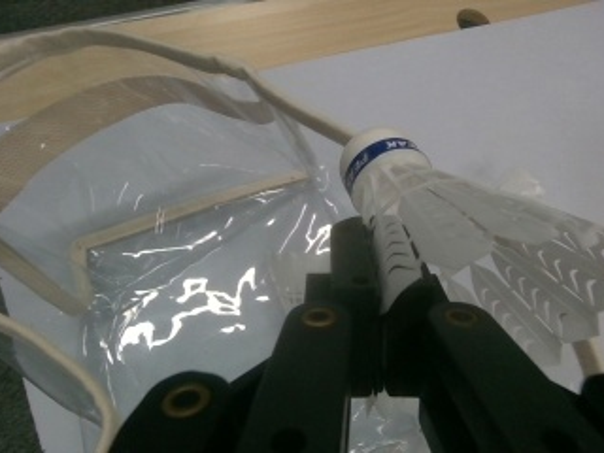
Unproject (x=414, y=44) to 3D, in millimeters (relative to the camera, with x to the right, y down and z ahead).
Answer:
(126, -203, 448)

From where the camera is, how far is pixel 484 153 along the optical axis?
1.380 feet

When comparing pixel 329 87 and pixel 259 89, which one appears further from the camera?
pixel 329 87

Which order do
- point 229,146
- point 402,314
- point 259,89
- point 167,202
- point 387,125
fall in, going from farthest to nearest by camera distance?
point 387,125 > point 229,146 > point 167,202 > point 259,89 > point 402,314

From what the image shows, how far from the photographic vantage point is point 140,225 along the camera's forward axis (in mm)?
336

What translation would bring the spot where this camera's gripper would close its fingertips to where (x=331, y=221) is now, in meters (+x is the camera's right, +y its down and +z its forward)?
(0.010, -0.012, 0.254)

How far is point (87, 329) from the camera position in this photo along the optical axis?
311 mm

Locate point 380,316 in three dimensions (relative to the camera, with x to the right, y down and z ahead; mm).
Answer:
(16, 18, 81)

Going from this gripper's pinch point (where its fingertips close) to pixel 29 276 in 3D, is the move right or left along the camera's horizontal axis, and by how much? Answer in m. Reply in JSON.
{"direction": "left", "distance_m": 0.173}

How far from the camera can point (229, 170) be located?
364mm

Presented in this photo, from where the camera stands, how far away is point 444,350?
64 millimetres

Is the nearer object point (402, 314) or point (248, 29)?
point (402, 314)

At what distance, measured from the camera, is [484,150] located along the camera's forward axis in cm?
42.2

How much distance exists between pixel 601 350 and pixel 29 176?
0.48 meters

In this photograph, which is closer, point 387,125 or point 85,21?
point 387,125

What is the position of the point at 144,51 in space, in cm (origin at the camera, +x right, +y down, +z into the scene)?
(-8.0, -8.9, 21.3)

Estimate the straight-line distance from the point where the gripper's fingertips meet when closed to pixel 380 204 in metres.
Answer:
0.02

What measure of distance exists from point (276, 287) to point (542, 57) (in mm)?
430

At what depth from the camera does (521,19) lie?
1.620ft

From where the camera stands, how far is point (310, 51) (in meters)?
0.44

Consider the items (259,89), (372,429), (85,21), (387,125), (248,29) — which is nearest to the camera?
(259,89)

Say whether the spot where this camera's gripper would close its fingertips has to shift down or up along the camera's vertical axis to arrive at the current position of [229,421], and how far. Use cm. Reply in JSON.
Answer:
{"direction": "down", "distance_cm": 2.0}

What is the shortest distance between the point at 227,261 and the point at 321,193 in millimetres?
104

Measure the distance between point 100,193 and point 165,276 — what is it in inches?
3.37

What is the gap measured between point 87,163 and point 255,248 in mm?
153

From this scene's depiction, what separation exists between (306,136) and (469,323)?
0.34 meters

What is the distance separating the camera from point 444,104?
431 mm
